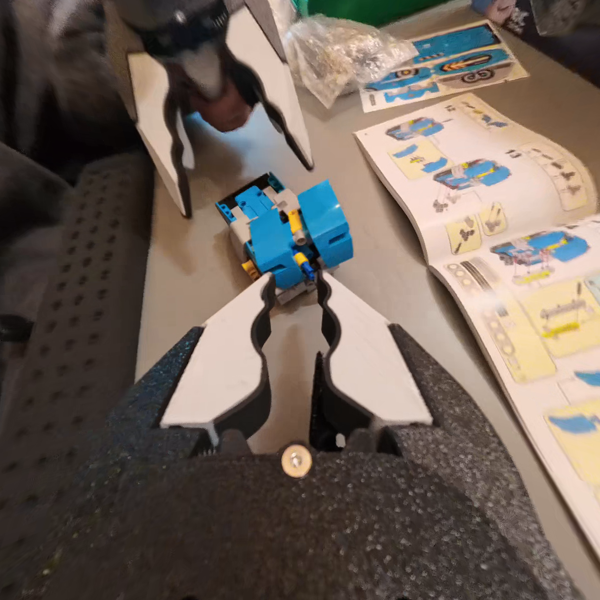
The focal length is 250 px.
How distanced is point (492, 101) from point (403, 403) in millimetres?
347

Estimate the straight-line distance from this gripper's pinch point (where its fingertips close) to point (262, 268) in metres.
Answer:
0.029

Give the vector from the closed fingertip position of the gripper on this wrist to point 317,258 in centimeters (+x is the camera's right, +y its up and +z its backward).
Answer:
(1.3, 1.5, -2.7)

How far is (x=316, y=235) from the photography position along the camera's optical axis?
0.513 feet

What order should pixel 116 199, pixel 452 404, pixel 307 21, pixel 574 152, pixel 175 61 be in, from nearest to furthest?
pixel 452 404, pixel 175 61, pixel 574 152, pixel 116 199, pixel 307 21

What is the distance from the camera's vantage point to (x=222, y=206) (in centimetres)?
21.1

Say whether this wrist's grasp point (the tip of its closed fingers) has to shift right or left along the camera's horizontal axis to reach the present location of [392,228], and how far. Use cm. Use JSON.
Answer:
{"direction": "right", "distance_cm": 8.3}

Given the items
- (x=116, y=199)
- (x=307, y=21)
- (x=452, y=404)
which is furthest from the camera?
(x=307, y=21)

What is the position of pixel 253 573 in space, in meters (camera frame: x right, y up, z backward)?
(-0.007, -0.042, -0.038)

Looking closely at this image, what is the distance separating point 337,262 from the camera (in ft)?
0.576

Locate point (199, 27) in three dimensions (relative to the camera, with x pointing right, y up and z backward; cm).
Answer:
(-6.6, 18.1, -16.7)

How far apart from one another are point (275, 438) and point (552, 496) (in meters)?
0.156

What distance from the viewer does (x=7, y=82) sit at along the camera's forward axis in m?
0.263

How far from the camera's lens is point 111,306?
8.76 inches

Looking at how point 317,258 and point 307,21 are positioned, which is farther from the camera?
point 307,21

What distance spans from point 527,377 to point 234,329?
175mm

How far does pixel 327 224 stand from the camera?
157 mm

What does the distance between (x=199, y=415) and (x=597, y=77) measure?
1.391 ft

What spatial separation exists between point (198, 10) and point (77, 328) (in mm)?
251

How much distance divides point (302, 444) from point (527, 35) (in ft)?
1.573

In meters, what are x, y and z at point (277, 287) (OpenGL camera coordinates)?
(-0.016, 0.009, -0.181)

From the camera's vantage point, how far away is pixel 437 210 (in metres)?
0.199

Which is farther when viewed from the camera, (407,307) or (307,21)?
(307,21)

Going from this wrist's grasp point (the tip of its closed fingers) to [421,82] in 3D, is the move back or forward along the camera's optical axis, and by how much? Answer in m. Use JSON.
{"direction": "forward", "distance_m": 0.142}

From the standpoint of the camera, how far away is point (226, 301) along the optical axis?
22.4 centimetres

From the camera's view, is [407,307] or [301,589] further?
[407,307]

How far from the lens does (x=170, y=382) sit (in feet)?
0.237
